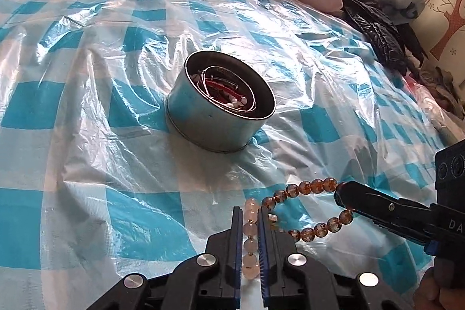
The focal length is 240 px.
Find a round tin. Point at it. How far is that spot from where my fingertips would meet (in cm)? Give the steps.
Where the fingertips would meet: pixel (245, 216), depth ≈ 13.1 cm
Round tin: pixel (218, 124), depth ≈ 19.2 cm
Ahead = object depth - fingertip depth = 19.2 - 13.1 = 6.1 cm
Right of the fingertips ≈ -2.3 cm
Down from the fingertips ≈ -6.0 cm
Total distance = √(ahead² + right² + down²) = √(6.1² + (-2.3)² + (-6.0)²) = 8.9 cm
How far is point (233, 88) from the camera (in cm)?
25.2
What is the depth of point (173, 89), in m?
0.203
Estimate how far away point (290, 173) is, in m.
0.237
